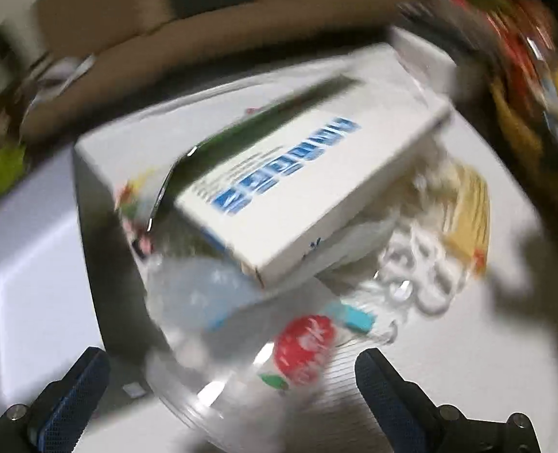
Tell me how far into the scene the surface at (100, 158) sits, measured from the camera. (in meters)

0.478 m.

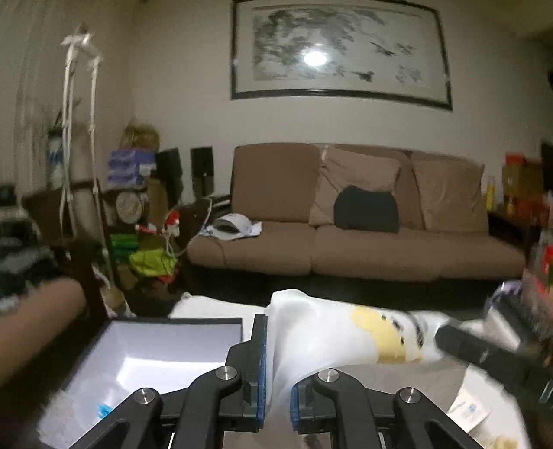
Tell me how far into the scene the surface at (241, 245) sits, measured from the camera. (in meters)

1.278 m.

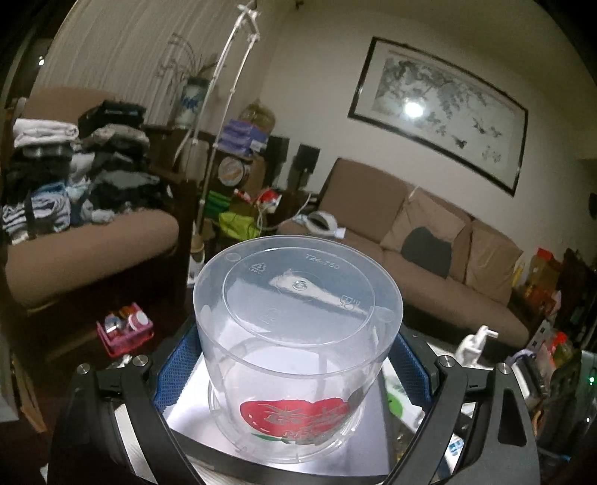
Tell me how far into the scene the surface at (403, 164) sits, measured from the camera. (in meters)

1.671 m.

